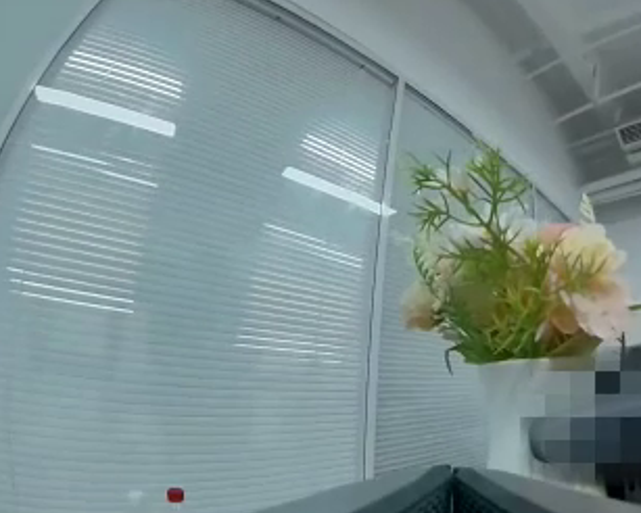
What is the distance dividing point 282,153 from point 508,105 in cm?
154.8

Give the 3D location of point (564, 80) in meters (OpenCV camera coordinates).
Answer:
(1.731, -1.514, 1.867)

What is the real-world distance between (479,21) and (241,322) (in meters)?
2.314

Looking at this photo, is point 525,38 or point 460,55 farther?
point 525,38

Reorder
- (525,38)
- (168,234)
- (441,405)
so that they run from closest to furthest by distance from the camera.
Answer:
(168,234), (441,405), (525,38)

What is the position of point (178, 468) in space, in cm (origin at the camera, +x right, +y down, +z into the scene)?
(-37.9, 47.6, 68.8)

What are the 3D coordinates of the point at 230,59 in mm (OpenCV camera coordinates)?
(-315, -616, 1002)

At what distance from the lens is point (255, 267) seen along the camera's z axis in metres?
0.891

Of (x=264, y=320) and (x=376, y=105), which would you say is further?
(x=376, y=105)

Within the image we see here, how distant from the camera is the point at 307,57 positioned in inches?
44.11

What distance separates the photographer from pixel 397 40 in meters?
1.335

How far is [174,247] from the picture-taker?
82.5cm

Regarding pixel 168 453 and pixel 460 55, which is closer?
pixel 168 453

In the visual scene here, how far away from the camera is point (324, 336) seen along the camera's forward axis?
3.003 feet

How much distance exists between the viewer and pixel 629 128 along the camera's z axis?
1.485m

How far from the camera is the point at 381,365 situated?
3.089ft

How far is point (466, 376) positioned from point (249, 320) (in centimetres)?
82.8

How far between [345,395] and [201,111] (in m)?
0.912

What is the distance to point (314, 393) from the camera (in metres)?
0.860

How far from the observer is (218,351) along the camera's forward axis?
803mm

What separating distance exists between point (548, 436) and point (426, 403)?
0.990m

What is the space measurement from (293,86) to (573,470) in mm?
1201

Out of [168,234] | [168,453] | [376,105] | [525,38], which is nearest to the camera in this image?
[168,453]
